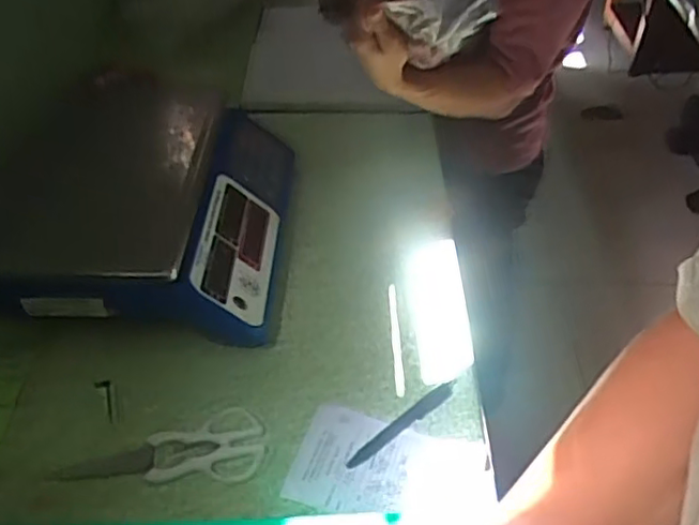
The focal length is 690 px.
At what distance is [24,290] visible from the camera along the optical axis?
2.246ft

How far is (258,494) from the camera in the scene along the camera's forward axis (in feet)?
2.011

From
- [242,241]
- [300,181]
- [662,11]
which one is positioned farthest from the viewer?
[662,11]

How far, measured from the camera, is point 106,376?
0.705 metres

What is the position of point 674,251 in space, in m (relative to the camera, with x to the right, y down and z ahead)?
(1.052, -0.036, 2.276)

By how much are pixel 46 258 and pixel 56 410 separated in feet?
1.704

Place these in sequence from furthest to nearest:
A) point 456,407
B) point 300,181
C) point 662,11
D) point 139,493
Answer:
point 662,11, point 300,181, point 456,407, point 139,493

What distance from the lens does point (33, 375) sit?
70.3 cm

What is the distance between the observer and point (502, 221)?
1182 millimetres

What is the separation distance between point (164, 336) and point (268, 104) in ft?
1.555

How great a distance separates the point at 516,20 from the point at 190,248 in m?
0.497

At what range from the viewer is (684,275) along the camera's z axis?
0.385 m

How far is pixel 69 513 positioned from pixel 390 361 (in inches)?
13.30

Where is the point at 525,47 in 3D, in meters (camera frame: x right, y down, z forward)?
(0.224, -0.275, 0.889)

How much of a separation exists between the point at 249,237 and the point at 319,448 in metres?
0.256

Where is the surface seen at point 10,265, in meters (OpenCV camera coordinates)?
(-0.562, 0.004, 1.110)

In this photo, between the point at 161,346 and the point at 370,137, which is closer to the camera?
the point at 161,346

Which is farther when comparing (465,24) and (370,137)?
(370,137)

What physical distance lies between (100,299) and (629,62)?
238.4cm

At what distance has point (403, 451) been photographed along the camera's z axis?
64.4 centimetres

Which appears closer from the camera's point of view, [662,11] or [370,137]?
[370,137]

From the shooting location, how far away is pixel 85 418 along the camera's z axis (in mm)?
673

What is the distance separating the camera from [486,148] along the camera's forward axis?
3.434ft
